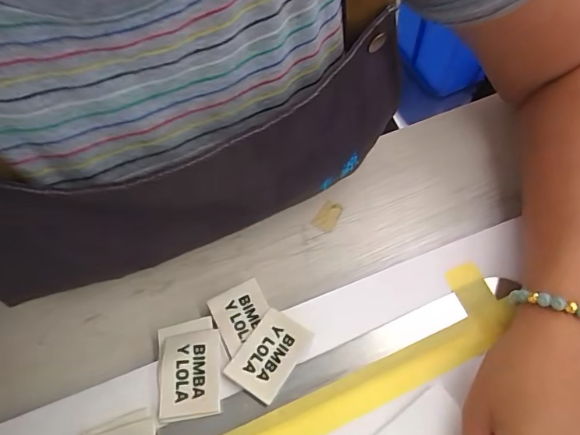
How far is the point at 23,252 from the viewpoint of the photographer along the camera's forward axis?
0.775 feet

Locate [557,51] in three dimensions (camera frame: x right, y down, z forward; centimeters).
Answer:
(18.1, -11.2, 28.2)

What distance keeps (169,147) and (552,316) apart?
226 millimetres

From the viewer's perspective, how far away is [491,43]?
0.31 m

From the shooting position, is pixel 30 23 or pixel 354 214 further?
pixel 354 214

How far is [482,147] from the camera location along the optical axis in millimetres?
352

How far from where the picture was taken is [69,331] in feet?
1.02

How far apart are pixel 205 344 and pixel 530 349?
0.615ft

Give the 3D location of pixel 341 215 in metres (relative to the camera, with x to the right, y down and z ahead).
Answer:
(0.041, -0.001, 0.339)

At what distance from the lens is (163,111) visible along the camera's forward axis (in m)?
0.23

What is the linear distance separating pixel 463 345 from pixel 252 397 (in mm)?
134

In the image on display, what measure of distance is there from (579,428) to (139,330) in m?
0.26

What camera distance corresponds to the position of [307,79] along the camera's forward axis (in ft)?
0.78

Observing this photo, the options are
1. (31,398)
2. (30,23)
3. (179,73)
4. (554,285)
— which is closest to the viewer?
(30,23)

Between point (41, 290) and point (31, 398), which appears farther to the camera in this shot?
point (31, 398)

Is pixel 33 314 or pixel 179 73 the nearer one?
pixel 179 73

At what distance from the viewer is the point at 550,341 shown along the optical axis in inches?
8.68

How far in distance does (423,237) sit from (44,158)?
0.794 feet

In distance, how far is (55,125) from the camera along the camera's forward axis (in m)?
0.21

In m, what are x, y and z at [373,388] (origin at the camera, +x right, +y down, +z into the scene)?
(0.052, 0.107, 0.269)

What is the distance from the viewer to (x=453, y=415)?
24.3 centimetres

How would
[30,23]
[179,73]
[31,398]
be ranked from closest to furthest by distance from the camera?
[30,23] → [179,73] → [31,398]

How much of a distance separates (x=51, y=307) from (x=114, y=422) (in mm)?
105
